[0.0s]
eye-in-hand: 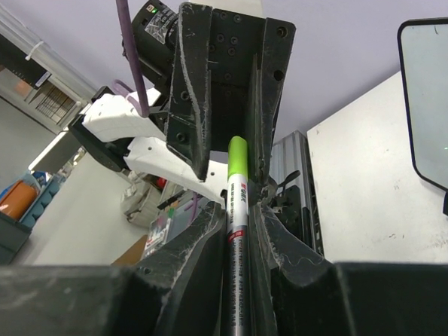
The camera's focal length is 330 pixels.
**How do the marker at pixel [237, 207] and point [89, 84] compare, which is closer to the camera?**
marker at pixel [237, 207]

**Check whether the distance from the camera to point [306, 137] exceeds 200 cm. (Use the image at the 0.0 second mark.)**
No.

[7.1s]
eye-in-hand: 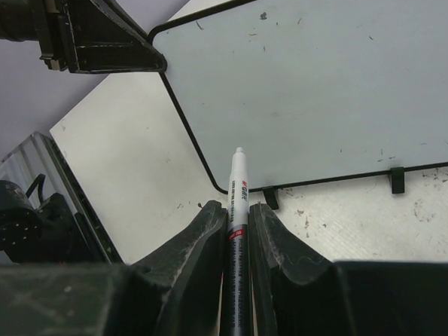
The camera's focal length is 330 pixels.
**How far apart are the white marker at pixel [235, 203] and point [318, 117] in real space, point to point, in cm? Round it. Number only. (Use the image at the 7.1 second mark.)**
22

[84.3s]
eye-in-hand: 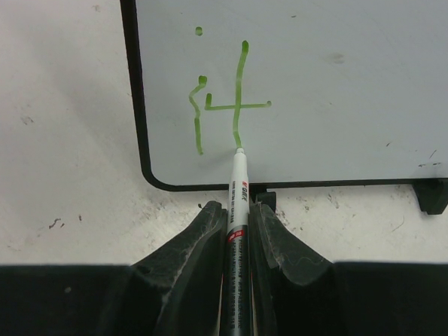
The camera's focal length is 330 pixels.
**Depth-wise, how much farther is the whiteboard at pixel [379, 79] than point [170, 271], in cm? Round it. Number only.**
10

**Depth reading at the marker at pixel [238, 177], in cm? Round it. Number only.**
17

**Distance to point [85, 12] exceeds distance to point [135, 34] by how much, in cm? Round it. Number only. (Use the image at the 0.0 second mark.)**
36

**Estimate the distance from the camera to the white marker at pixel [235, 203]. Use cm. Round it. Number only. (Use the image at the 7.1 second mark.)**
15

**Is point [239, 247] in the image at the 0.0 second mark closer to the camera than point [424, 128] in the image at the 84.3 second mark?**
Yes.

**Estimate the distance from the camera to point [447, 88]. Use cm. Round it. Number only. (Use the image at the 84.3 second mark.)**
18

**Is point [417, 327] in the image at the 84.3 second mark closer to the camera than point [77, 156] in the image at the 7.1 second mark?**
Yes.

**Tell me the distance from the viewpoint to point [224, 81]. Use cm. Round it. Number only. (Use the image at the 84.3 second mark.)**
17

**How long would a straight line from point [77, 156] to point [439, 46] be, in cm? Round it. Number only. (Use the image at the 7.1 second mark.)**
57

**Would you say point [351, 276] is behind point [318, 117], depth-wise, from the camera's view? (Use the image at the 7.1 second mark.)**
No.

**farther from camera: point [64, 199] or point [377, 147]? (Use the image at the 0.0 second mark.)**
point [64, 199]

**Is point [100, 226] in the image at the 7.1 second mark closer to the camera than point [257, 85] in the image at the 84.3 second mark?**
No.

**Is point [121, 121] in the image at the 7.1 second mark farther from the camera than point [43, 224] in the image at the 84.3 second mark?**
Yes.

